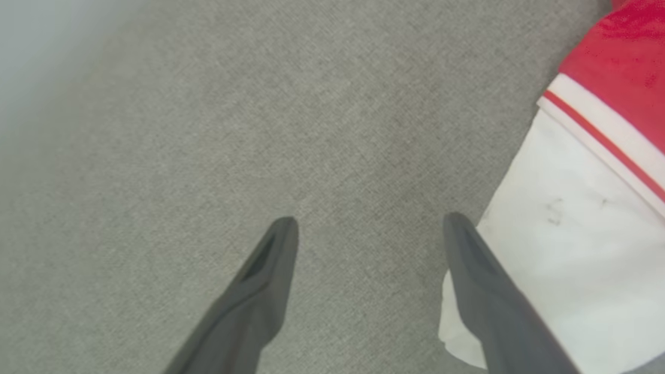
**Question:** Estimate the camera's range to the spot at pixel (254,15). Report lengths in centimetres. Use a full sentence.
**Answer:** The depth of the spot at pixel (254,15) is 24.4 centimetres.

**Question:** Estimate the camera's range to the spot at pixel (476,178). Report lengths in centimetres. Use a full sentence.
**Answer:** The depth of the spot at pixel (476,178) is 18.0 centimetres.

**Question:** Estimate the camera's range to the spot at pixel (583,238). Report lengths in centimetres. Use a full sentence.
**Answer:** The depth of the spot at pixel (583,238) is 15.0 centimetres.

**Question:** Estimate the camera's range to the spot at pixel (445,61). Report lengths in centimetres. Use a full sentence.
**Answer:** The depth of the spot at pixel (445,61) is 19.4 centimetres.

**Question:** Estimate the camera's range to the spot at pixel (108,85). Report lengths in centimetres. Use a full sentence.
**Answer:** The depth of the spot at pixel (108,85) is 28.2 centimetres.

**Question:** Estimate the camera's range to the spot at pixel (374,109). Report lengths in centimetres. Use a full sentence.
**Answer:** The depth of the spot at pixel (374,109) is 20.3 centimetres.

